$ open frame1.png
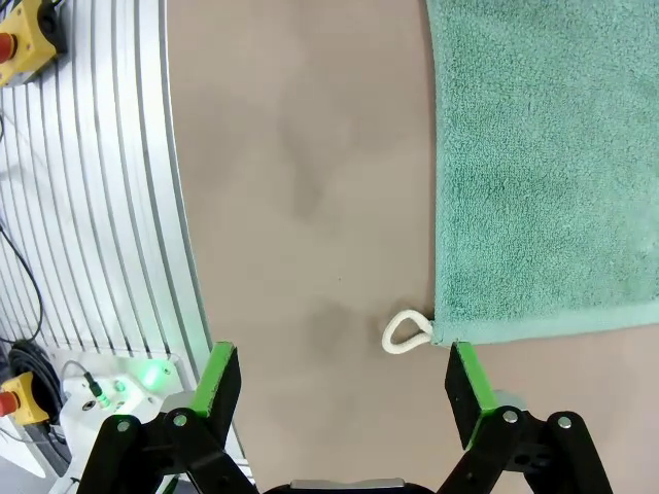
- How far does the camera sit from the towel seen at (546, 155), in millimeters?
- about 169 millimeters
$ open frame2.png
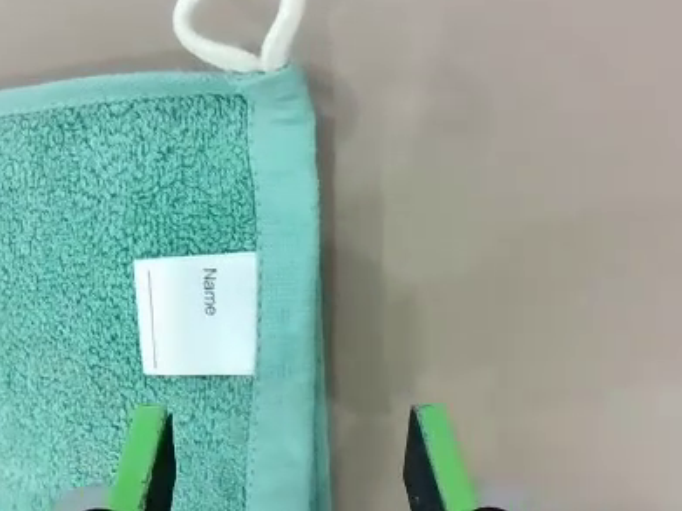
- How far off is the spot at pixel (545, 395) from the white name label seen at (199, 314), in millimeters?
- about 97 millimeters
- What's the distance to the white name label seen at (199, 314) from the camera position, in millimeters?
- about 164 millimeters
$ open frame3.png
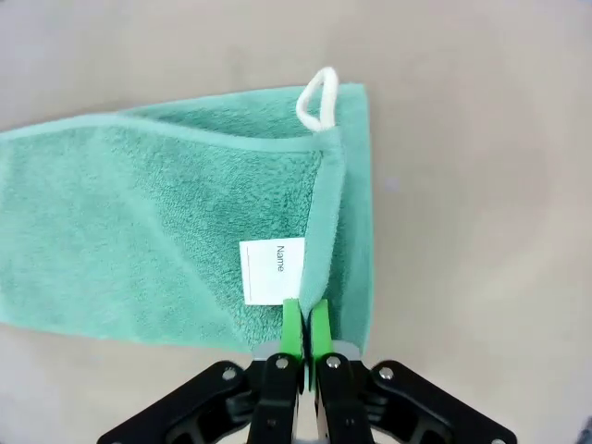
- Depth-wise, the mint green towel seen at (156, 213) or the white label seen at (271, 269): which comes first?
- the white label
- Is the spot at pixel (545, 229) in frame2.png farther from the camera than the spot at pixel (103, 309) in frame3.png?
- no
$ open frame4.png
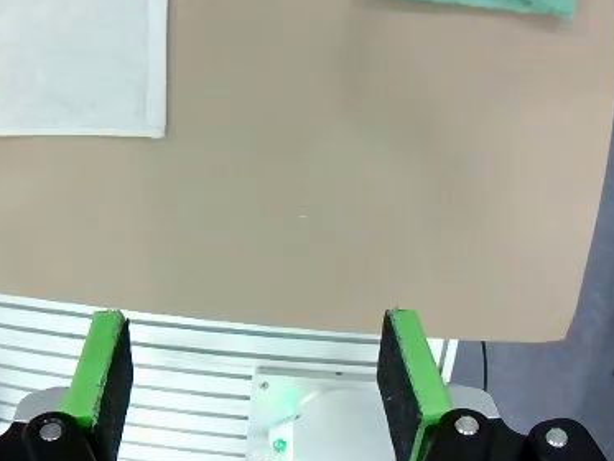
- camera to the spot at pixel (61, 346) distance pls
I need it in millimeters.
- about 684 millimeters
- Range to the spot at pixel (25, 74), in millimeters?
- about 458 millimeters
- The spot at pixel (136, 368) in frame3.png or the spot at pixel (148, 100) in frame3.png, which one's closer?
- the spot at pixel (148, 100) in frame3.png
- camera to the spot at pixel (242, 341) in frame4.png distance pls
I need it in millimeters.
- about 687 millimeters
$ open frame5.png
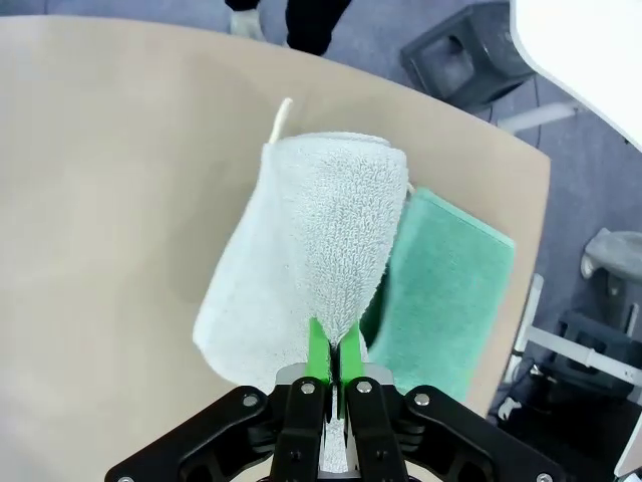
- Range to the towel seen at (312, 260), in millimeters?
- about 136 millimeters
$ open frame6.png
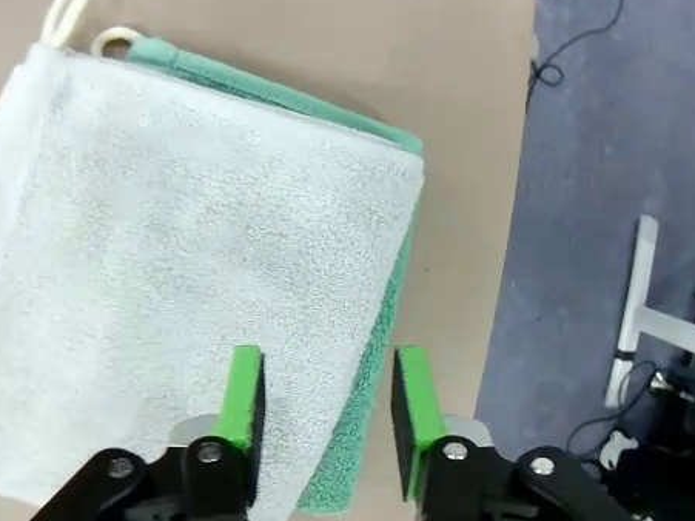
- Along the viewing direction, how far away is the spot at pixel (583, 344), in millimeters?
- about 1325 millimeters
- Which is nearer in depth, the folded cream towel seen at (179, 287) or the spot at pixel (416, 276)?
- the folded cream towel seen at (179, 287)
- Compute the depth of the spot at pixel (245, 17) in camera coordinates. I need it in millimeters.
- about 234 millimeters
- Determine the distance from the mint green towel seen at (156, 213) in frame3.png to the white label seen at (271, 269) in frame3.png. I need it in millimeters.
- about 106 millimeters
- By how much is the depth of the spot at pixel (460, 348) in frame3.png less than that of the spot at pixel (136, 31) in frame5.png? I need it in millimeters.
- 42 millimeters
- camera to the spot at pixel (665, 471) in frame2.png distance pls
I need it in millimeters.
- about 168 millimeters
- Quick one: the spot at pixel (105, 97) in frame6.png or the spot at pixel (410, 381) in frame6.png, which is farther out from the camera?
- the spot at pixel (105, 97) in frame6.png
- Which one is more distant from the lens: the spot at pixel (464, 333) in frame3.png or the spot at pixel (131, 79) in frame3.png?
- the spot at pixel (464, 333) in frame3.png
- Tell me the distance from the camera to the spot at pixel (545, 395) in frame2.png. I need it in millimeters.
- about 168 millimeters
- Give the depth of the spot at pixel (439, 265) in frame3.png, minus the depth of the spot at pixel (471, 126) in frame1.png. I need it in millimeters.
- 55 millimeters
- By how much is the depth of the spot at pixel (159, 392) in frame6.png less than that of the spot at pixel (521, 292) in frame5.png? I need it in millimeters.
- 187 millimeters
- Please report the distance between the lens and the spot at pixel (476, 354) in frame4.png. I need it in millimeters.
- about 1554 millimeters
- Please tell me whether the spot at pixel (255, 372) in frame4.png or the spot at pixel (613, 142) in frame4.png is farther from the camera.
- the spot at pixel (613, 142) in frame4.png
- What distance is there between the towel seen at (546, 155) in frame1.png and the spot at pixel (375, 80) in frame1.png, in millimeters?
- about 97 millimeters
